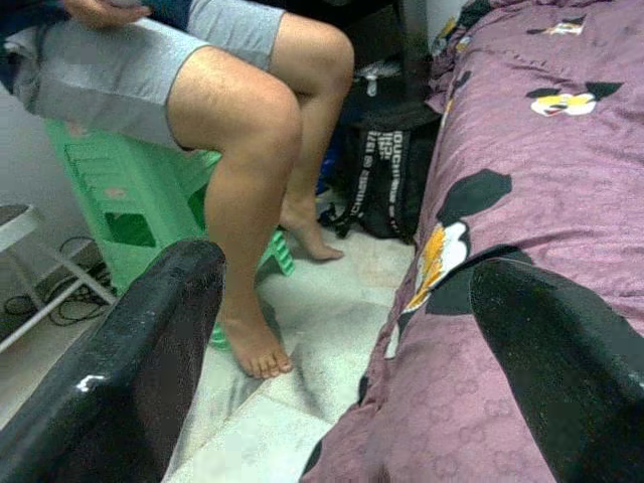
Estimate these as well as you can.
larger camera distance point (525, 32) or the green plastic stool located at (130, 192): point (525, 32)
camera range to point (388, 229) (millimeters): 1095
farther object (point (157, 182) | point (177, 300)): point (157, 182)
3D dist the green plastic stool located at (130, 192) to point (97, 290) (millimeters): 386
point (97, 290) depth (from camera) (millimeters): 1014
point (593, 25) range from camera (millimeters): 891
